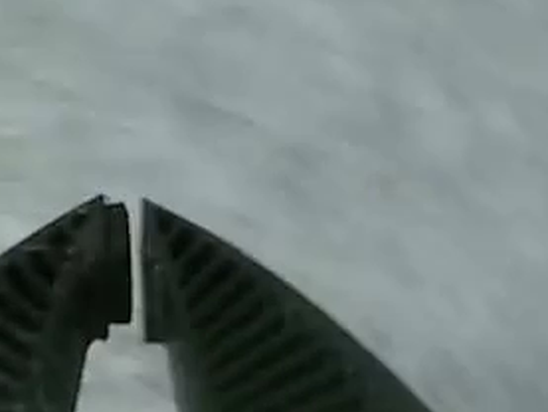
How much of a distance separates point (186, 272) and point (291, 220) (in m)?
0.161

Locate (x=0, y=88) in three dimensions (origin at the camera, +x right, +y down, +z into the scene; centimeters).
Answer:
(-8.2, -3.5, 26.4)

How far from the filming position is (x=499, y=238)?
0.922ft

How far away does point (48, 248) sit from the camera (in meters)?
0.118

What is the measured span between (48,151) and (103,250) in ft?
0.510

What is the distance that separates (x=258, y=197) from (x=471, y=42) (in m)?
0.077

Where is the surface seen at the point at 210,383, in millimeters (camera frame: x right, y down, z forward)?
(-7, 19, 99)

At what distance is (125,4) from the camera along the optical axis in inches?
10.19

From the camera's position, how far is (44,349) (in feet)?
0.328

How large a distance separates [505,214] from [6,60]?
0.513 ft

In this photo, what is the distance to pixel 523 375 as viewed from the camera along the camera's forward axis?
0.958 feet

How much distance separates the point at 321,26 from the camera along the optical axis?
0.263 meters

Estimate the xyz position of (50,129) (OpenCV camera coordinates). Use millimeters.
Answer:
(-68, -23, 268)

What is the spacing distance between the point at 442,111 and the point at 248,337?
0.587 feet

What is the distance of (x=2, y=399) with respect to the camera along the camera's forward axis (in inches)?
3.64

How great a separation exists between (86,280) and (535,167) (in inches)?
7.46

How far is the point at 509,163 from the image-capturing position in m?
0.275

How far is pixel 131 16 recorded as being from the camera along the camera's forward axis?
26.0cm
